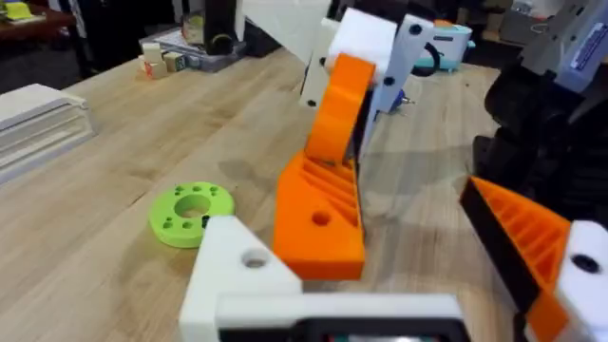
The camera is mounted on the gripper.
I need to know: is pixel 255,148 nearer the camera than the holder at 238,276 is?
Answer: no
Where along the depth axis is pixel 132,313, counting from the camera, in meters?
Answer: about 0.294 m
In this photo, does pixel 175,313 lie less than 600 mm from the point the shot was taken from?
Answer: yes
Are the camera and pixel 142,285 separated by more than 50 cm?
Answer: no
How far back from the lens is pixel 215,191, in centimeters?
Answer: about 39.9 cm
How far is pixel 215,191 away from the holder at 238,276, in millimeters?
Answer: about 305 mm
